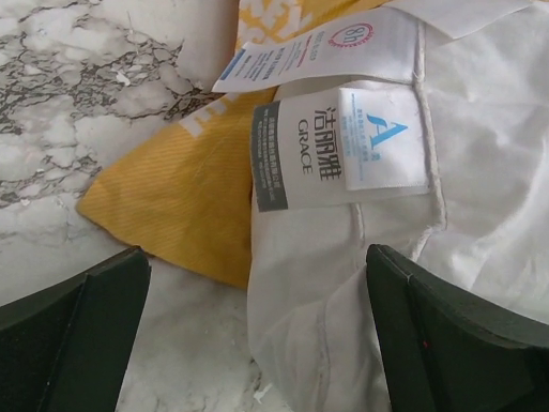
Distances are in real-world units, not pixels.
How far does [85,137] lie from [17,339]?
0.175m

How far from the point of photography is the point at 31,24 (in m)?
0.216

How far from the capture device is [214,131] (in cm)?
22.8

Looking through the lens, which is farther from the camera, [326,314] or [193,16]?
[193,16]

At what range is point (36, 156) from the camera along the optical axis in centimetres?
20.9

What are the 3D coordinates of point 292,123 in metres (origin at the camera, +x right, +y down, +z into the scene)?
(0.007, -0.033, 0.169)

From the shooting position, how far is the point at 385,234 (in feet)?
0.500

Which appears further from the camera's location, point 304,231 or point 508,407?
point 304,231

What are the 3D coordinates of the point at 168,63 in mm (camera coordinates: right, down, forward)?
(-69, -93, 272)

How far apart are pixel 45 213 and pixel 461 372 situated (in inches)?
7.91

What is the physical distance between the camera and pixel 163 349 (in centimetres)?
24.2

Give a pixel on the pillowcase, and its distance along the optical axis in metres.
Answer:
[177, 208], 0.236 metres

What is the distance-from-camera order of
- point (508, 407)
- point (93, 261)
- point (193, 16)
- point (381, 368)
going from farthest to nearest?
point (193, 16)
point (93, 261)
point (381, 368)
point (508, 407)

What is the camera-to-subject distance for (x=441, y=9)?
0.553 feet

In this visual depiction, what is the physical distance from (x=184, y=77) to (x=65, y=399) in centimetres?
22.9

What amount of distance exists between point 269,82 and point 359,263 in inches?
3.46

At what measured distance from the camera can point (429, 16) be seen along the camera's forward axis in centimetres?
16.6

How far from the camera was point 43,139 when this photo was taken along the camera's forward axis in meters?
0.212
